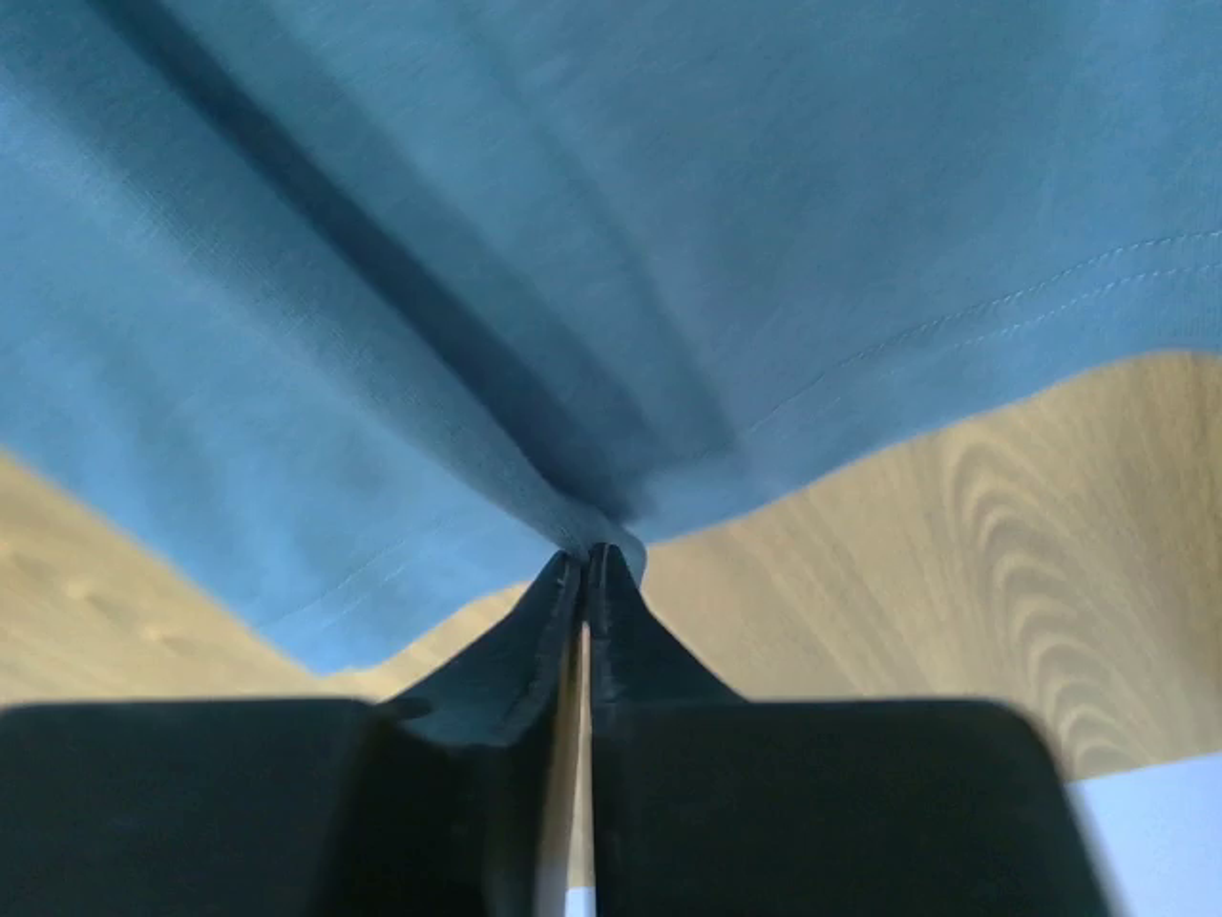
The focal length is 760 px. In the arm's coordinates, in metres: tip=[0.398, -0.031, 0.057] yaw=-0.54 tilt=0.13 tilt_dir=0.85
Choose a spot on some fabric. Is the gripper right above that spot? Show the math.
Fabric: at (396, 297)
Where the gripper would land: (588, 502)
Offset right in the picture ≈ -0.032 m
Offset up in the picture ≈ 0.047 m
Picture right, in the arm's axes = (cos(yaw), sin(yaw)) = (cos(-0.54), sin(-0.54)) = (0.858, -0.514)
Picture up, in the arm's axes = (-sin(yaw), cos(yaw)) = (0.514, 0.858)
Move = offset right × picture right + offset up × picture up = -0.032 × (0.858, -0.514) + 0.047 × (0.514, 0.858) = (-0.003, 0.057) m
New position = tip + move = (0.398, -0.031) + (-0.003, 0.057) = (0.395, 0.026) m
Length of the move = √((-0.003)² + 0.057²) = 0.057 m
Lined up (within 0.02 m)? 0.057 ≥ 0.02, so no
